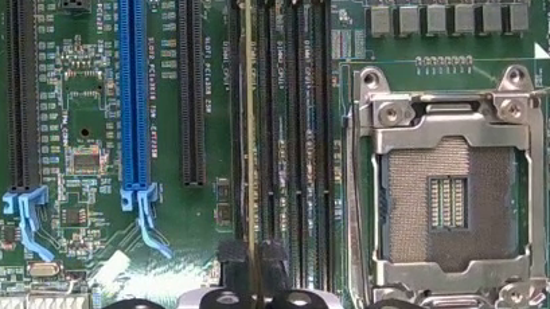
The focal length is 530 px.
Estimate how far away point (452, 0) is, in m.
0.199
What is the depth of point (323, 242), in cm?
19.8
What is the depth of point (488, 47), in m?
0.200
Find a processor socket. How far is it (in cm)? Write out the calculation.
Pixel: (449, 187)
Edge pixels: (356, 203), (544, 196)
Apparent size = sqrt((544 - 356)**2 + (203 - 196)**2) = 188 px
Physical size ~ 7.3 cm
Distance from the camera = focal length * physical size / apparent size = 530 * 7.3 / 188 = 20.6 cm
